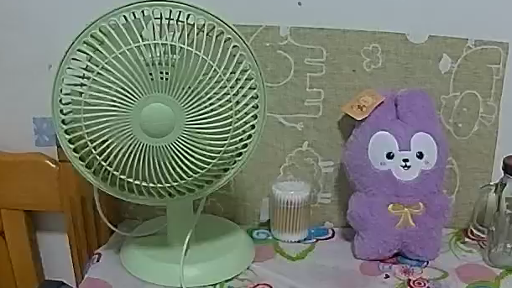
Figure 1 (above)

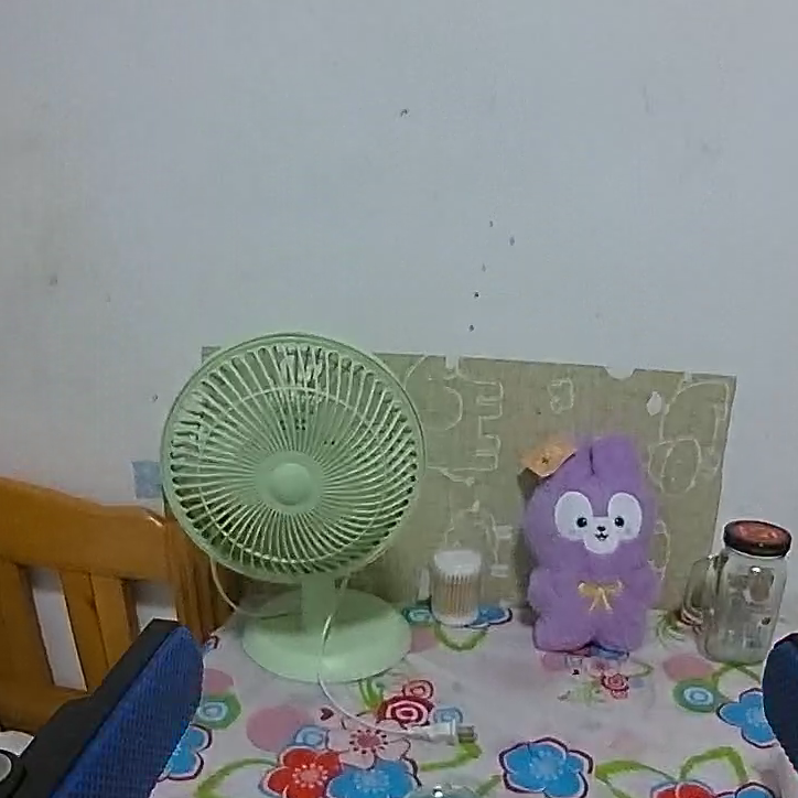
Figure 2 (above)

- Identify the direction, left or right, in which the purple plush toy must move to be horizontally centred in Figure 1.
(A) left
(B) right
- (A) left
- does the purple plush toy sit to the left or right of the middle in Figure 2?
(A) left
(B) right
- (B) right
